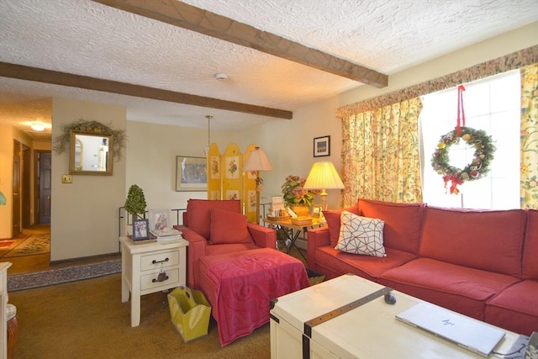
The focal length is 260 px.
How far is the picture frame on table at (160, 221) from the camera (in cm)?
252.7
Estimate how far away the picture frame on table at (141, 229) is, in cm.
228.7
